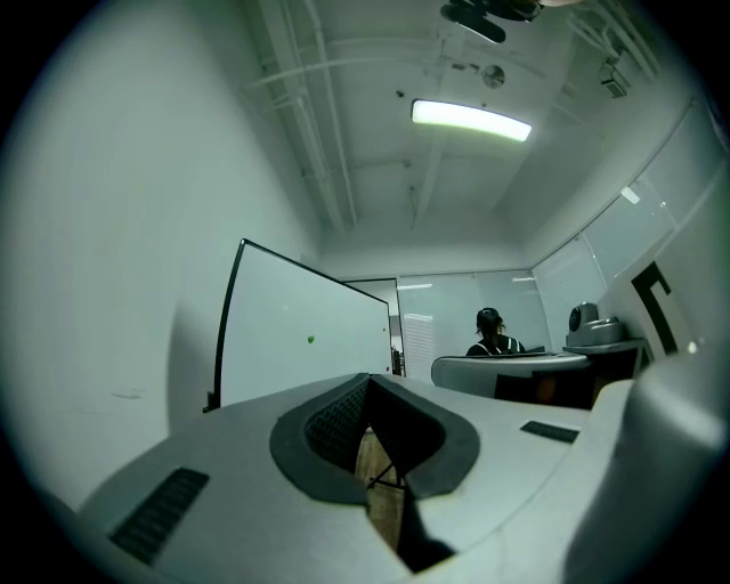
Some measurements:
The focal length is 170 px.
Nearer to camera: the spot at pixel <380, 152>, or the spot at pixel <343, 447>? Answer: the spot at pixel <343, 447>
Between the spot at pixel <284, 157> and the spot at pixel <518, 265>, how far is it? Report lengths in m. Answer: 3.96 m
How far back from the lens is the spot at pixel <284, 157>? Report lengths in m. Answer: 1.52 m
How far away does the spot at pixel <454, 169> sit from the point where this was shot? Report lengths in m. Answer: 2.10 m
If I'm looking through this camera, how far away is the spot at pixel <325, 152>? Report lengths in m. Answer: 1.77 m
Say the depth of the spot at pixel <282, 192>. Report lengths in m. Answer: 1.59 m
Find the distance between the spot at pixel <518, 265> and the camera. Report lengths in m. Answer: 2.55 m
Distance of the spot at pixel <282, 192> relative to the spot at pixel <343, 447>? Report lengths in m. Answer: 2.09 m
